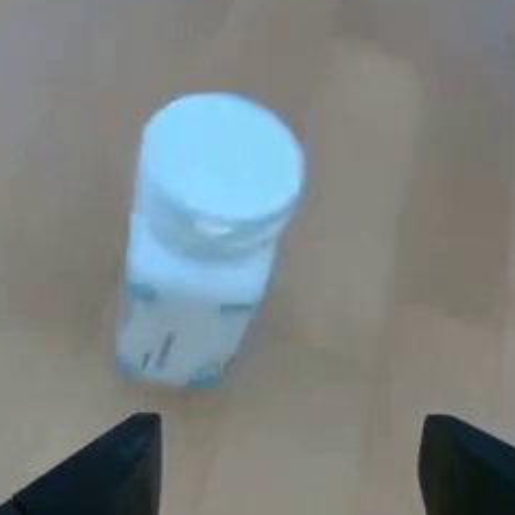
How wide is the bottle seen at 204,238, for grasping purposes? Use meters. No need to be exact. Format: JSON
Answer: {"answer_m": 0.04}
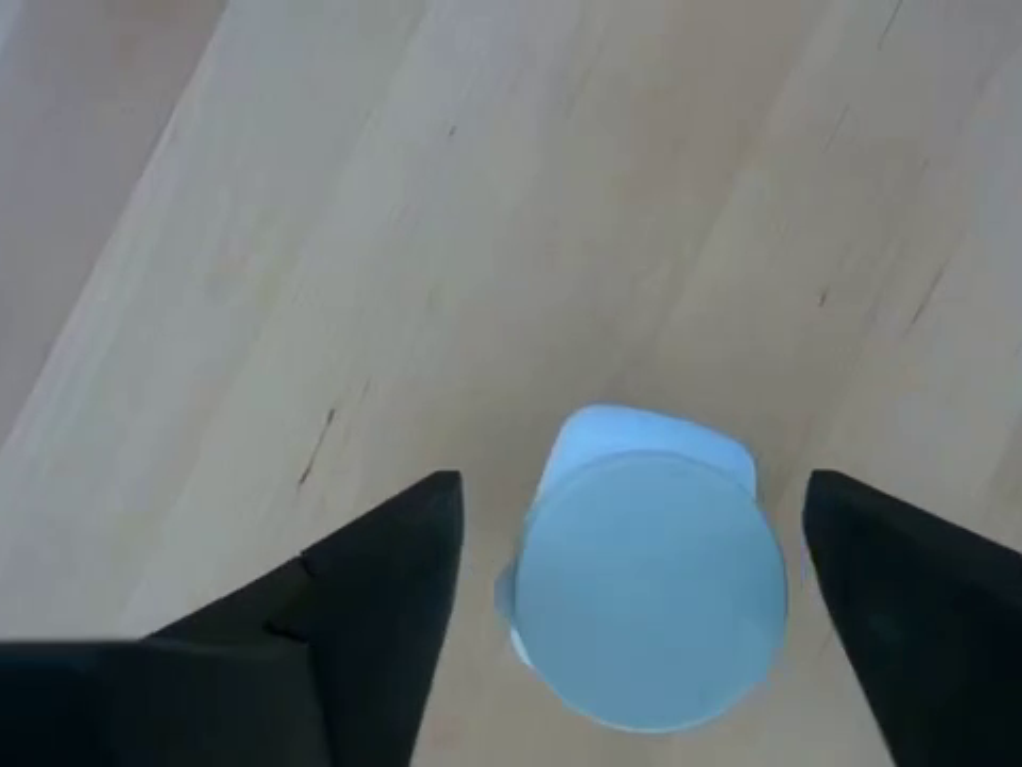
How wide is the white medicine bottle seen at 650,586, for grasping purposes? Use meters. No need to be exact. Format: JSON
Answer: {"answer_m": 0.04}
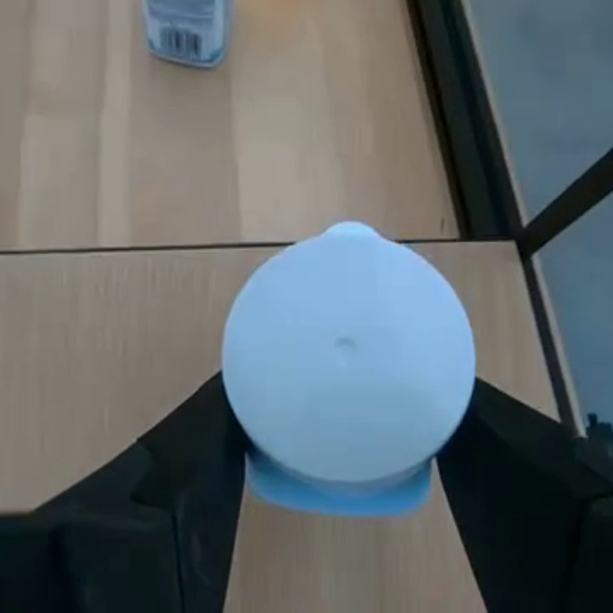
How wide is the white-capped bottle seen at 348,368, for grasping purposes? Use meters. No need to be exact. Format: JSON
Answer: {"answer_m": 0.04}
